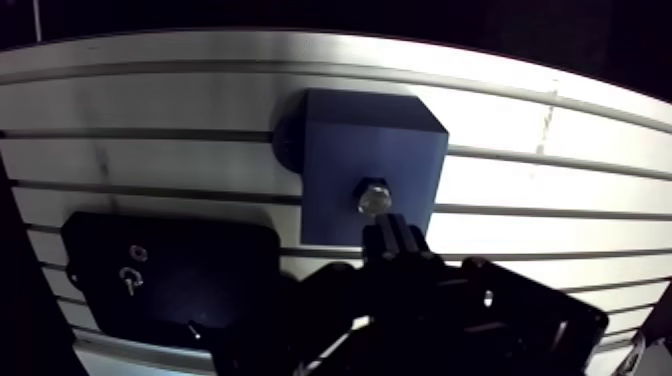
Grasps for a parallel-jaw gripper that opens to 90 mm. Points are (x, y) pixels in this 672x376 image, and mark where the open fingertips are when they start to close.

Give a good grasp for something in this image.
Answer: [[292, 151], [447, 123]]

